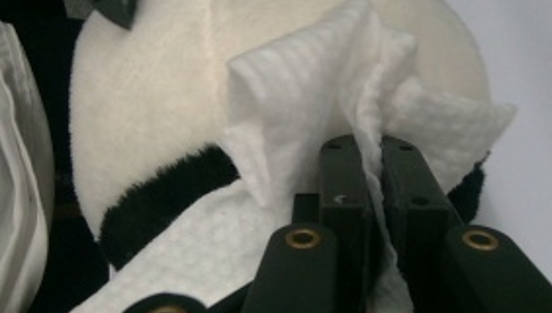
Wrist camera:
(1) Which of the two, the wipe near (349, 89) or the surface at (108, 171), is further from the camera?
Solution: The surface at (108, 171)
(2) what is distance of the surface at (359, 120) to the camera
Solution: Approximately 4.1 in
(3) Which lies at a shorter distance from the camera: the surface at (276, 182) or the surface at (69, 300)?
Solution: The surface at (276, 182)
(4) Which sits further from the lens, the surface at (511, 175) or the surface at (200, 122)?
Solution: The surface at (511, 175)
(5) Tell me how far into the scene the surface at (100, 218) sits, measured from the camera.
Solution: Approximately 5.8 in
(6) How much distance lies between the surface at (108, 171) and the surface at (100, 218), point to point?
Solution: Approximately 0.7 in
